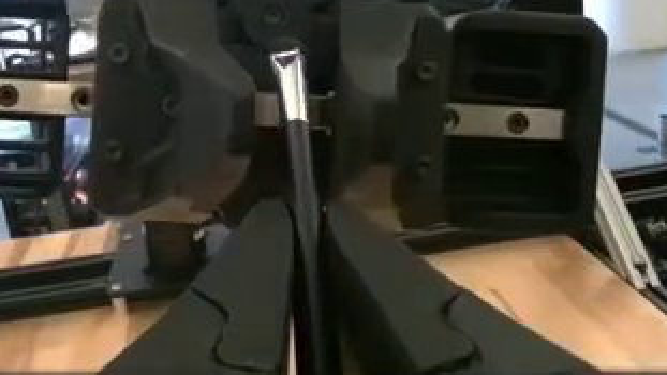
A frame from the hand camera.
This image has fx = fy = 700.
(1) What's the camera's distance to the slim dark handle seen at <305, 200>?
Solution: Approximately 10.8 centimeters.
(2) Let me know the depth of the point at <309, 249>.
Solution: The point at <309, 249> sits about 10.1 centimeters away.
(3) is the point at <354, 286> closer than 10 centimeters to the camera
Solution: yes
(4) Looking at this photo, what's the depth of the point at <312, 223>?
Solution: It's 10.4 centimeters away.
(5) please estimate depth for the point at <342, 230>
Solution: That's 9.6 centimeters.
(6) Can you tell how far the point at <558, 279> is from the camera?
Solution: Approximately 60.9 centimeters.
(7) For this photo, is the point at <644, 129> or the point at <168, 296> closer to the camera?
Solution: That's the point at <168, 296>.
